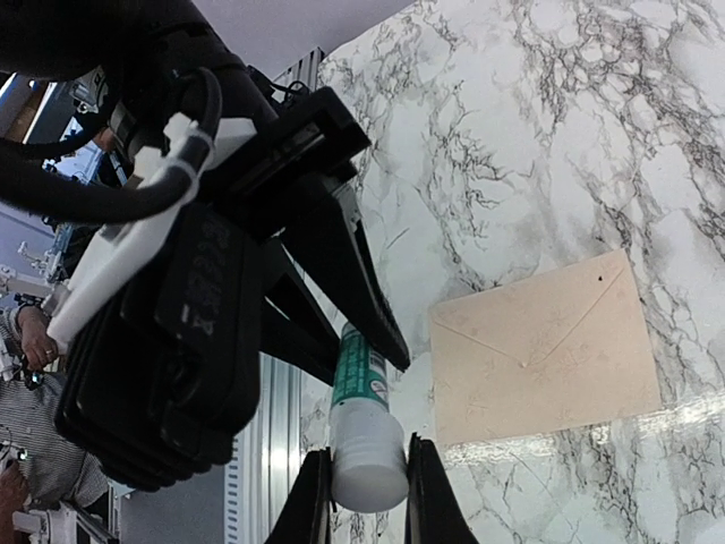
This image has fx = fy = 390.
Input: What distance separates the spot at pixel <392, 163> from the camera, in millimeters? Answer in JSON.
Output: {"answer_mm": 406}
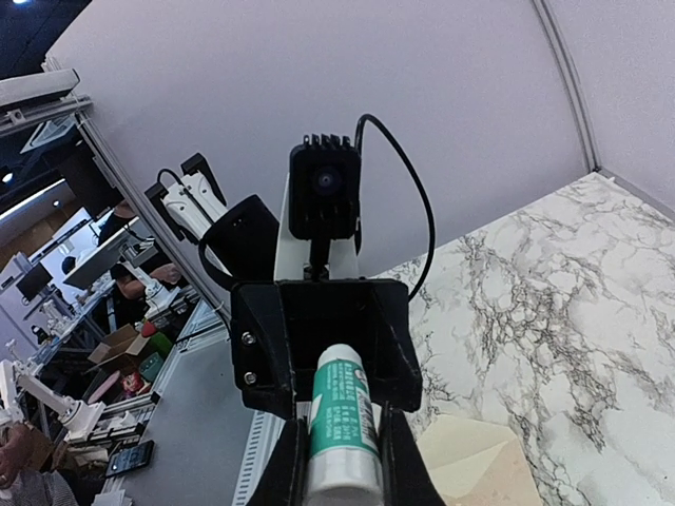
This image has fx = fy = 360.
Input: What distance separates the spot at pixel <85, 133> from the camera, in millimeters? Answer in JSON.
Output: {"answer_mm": 694}
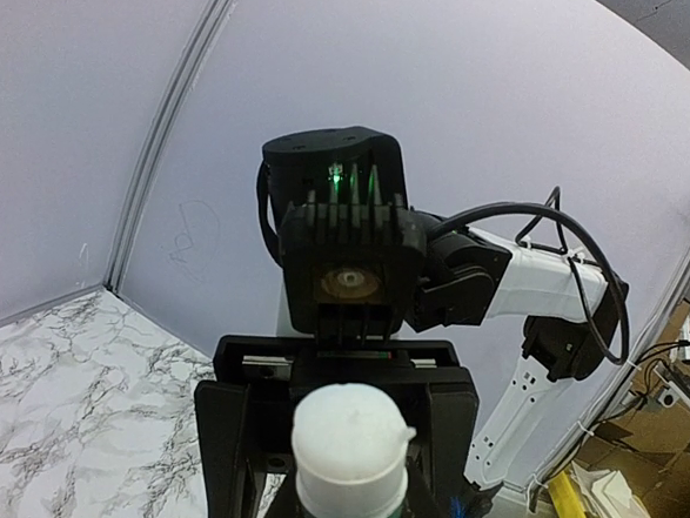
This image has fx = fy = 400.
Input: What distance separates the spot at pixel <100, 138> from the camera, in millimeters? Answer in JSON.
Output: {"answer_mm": 574}
